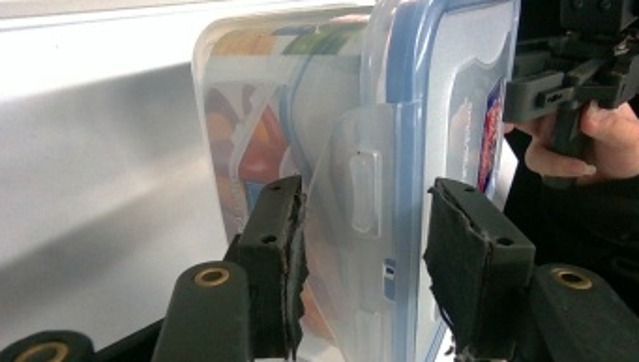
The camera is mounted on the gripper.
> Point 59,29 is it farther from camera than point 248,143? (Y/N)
Y
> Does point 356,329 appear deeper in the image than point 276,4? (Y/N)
N
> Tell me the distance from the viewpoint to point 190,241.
158 mm
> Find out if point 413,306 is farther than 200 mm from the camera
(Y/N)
N
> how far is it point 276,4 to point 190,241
188 mm
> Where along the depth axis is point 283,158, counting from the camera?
127 mm
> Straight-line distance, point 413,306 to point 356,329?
26 mm
